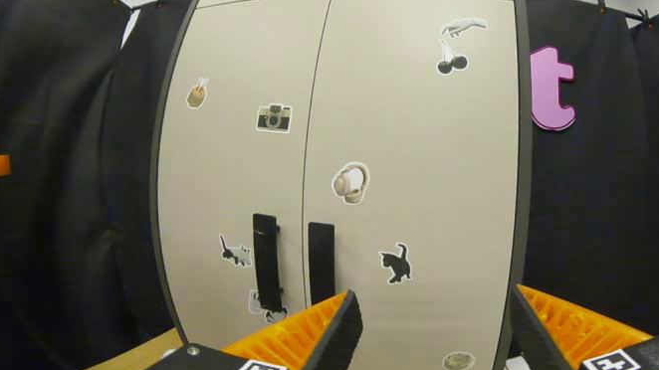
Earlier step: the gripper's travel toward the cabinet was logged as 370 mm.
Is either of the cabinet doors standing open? No, both are closed.
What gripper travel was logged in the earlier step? The logged gripper travel was 370 mm.
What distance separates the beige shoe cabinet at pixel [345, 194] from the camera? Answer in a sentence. It's about 376 mm away.
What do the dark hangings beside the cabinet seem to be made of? They seem to be made of fabric.
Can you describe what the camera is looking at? A beige cabinet with two closed doors and black handles stands in front of the gripper, with several stickers on its doors. Black fabric hangs on both sides, and a pink letter is on the right. The gripper's orange and black fingers show at the bottom.
